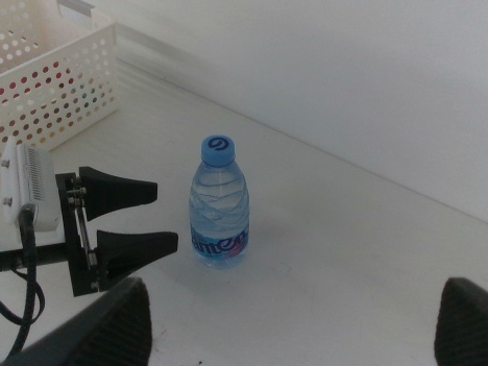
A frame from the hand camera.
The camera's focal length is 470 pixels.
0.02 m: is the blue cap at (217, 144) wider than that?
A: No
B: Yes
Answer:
B
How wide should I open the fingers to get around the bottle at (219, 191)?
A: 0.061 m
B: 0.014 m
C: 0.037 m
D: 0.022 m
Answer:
A
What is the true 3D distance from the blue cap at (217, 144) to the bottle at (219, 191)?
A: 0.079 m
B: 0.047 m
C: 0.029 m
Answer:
B
